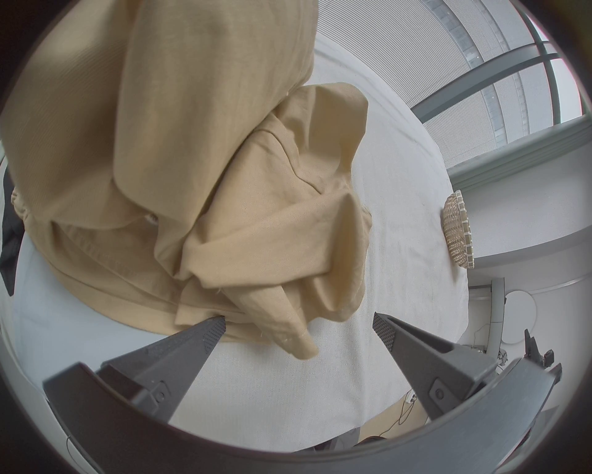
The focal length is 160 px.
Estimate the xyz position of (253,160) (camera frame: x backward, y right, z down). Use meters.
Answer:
(-0.079, -0.022, -0.041)

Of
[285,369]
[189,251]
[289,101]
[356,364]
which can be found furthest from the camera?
[356,364]

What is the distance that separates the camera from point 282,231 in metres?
0.08

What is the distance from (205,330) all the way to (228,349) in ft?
0.17

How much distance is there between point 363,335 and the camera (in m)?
0.17

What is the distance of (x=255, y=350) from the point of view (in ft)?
0.37

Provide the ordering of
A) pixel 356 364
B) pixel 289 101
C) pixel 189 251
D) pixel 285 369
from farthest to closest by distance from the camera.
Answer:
pixel 356 364 → pixel 285 369 → pixel 289 101 → pixel 189 251

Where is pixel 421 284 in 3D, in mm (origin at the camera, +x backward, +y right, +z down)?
(-270, 264, 100)

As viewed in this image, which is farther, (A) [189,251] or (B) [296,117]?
(B) [296,117]

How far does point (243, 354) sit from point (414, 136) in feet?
2.77

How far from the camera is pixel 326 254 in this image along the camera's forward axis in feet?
0.34

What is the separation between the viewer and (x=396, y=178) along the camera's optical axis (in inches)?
11.41

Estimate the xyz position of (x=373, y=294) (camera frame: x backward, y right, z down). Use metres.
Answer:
(-0.193, 0.105, 0.076)

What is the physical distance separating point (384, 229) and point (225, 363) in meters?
0.26

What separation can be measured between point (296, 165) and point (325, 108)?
0.05 m

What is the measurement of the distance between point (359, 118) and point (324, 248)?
11.2cm

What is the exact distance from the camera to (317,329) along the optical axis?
5.60 inches

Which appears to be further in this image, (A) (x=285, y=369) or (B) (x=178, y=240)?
(A) (x=285, y=369)

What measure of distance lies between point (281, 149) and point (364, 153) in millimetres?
228

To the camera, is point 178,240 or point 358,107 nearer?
point 178,240

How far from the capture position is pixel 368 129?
281 mm

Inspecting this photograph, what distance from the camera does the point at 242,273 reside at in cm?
7.0

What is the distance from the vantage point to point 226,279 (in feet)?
0.22
